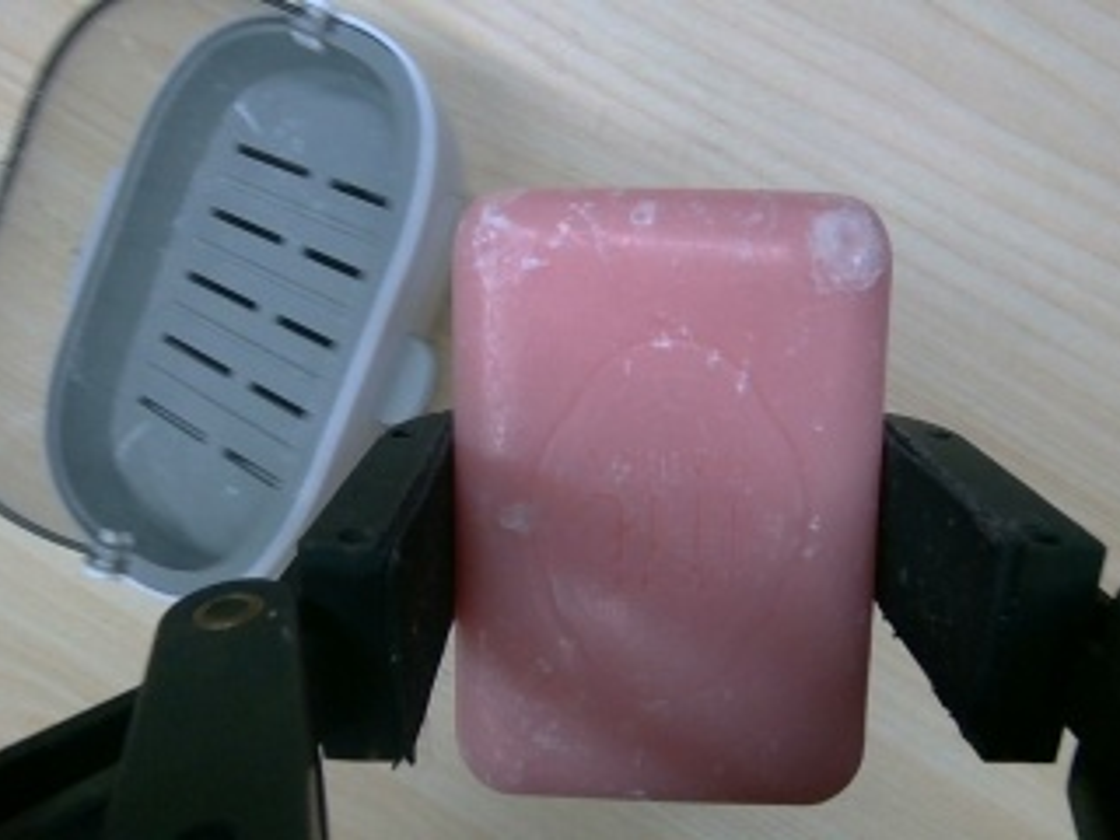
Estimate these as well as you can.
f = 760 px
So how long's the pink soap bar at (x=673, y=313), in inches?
I'd say 2.8 in.
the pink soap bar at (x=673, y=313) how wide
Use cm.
Best guess: 4.9 cm.
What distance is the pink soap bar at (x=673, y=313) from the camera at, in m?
Looks like 0.085 m.
